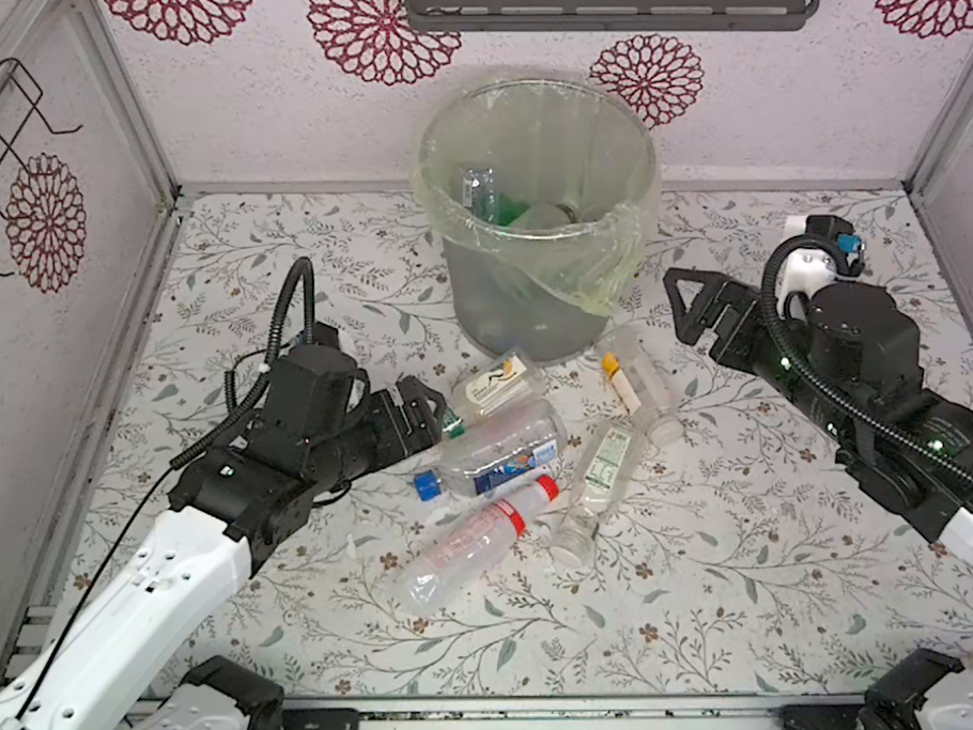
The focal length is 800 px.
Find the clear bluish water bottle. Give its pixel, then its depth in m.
(479, 185), 0.937 m
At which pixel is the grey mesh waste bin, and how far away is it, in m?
(538, 189), 1.056 m
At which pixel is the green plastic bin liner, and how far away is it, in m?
(555, 184), 1.054 m
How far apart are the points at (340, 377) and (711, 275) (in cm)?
30.9
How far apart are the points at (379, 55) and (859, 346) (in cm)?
78.5
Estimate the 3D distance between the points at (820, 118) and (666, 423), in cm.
56.1
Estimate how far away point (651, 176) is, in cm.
87.8
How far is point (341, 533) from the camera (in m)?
0.895
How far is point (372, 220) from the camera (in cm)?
119.7
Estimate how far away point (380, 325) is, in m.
1.077
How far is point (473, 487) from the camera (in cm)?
88.3
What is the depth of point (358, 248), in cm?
116.2
